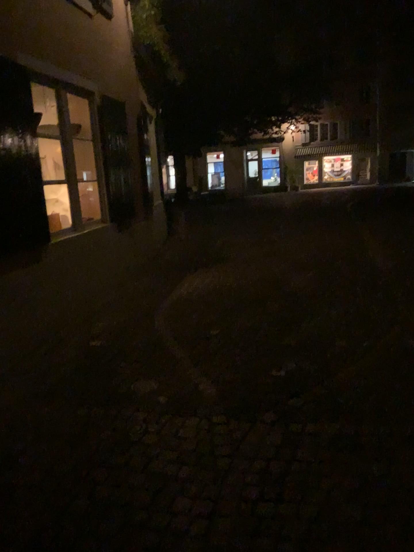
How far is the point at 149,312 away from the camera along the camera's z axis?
15.2ft

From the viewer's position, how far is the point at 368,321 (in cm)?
403

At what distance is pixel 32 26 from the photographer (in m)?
3.88

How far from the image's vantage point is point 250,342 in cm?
378

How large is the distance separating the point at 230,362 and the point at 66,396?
1.19m

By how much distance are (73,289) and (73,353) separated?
3.25ft

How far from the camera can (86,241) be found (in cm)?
484

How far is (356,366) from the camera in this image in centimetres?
319

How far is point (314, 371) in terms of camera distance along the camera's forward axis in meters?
3.20

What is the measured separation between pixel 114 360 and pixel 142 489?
150 cm

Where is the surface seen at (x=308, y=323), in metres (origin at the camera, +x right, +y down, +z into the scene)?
(0.91, 0.47, 4.09)

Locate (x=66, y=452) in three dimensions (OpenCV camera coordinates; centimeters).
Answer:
(-74, 97, 245)

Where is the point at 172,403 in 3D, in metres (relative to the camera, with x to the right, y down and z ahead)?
(-0.21, 0.84, 2.91)

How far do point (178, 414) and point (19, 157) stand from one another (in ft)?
7.58

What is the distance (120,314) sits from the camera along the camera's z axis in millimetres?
4570

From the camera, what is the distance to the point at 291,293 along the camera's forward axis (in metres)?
4.96
